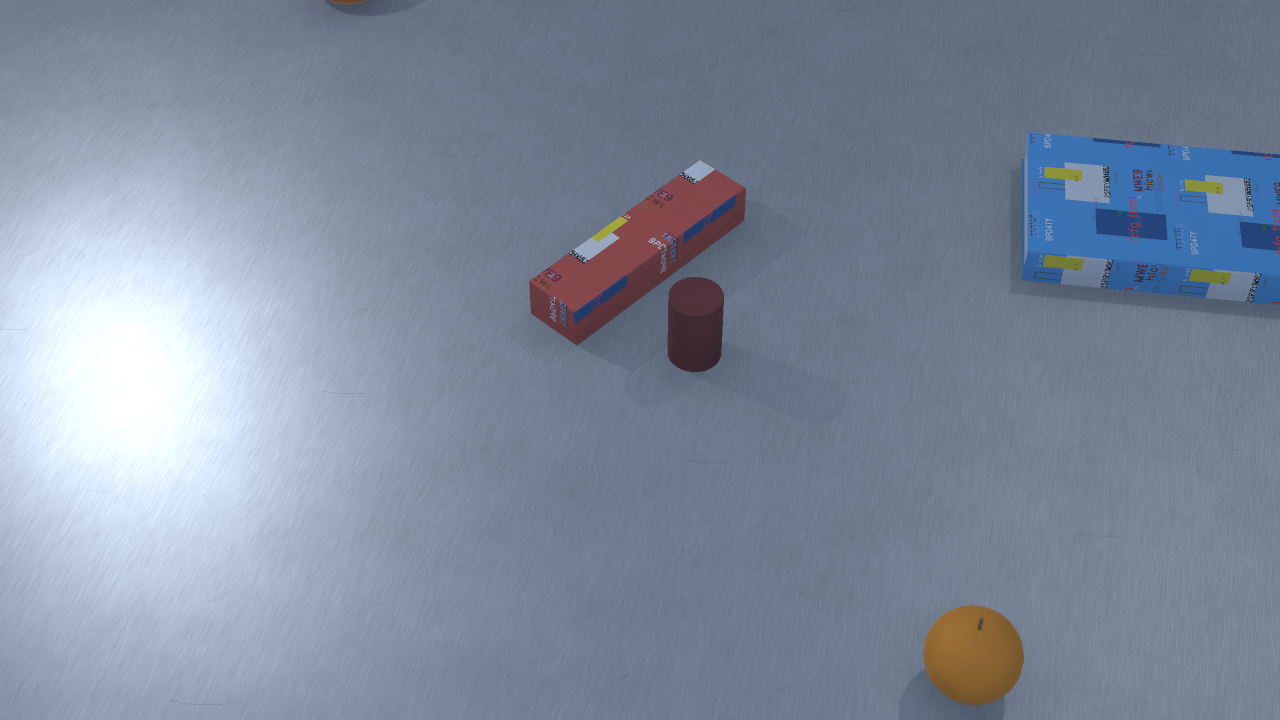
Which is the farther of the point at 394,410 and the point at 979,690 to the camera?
the point at 394,410

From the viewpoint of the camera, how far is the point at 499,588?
121.2cm

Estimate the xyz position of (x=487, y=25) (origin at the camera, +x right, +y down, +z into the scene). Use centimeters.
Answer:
(-13.2, -29.0, 162.1)

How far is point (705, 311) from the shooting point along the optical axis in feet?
4.277

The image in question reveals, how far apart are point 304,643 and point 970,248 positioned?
589 mm

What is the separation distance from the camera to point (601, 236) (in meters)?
1.388

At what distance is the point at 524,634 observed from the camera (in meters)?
1.188

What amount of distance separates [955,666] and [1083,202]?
0.455 m

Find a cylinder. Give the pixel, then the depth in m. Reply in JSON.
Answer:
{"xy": [695, 324], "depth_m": 1.306}

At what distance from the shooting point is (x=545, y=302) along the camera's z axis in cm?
135.7

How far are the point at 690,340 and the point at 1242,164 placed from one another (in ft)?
1.552

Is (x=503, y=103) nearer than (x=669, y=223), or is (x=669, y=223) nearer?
(x=669, y=223)

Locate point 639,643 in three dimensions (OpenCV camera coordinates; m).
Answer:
(0.000, 0.179, 1.183)

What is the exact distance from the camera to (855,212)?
145.8 cm

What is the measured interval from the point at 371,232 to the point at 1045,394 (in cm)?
52.3

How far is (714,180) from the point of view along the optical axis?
1.431m

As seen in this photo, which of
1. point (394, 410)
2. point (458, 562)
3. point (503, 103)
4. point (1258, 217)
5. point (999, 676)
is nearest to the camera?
point (999, 676)

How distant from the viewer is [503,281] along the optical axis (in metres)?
1.406
